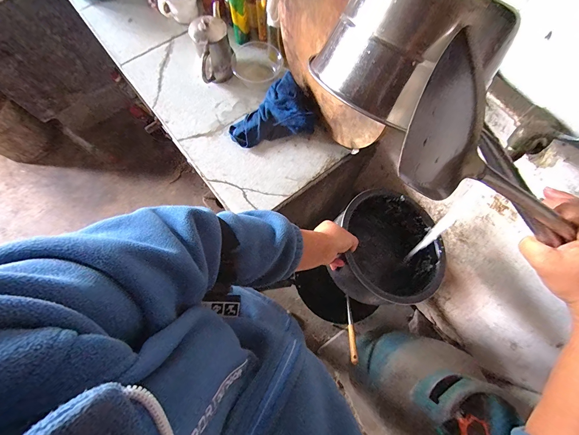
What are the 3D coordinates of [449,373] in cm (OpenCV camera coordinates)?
(38.5, 37.6, 68.5)

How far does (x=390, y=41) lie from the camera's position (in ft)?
0.692

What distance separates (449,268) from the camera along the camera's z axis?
0.848 metres

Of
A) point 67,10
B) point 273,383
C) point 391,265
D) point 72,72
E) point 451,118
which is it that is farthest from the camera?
point 72,72

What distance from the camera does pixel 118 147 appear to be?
1605 millimetres

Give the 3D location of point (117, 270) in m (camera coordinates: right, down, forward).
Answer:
(-0.128, 0.039, 0.212)

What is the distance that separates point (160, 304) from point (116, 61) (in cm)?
87.6

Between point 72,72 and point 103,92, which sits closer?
point 72,72

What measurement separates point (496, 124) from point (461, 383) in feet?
1.775

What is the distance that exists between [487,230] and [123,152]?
5.689ft

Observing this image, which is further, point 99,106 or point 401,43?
point 99,106

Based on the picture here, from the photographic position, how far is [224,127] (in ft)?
2.478

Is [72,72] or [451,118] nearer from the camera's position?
[451,118]

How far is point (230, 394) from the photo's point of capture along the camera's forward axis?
0.226m

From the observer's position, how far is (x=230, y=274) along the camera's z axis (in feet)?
1.087

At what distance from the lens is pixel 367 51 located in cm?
21.9

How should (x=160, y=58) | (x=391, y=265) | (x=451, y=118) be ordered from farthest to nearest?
(x=160, y=58) > (x=391, y=265) > (x=451, y=118)

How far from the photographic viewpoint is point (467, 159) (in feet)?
0.712

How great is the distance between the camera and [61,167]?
160.3 cm

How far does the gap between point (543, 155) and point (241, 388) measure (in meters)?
0.535

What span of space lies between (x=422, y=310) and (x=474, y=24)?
51.12 inches

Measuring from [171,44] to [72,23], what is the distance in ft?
2.277

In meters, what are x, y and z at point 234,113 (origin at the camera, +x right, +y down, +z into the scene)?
(-0.150, -0.284, 0.772)
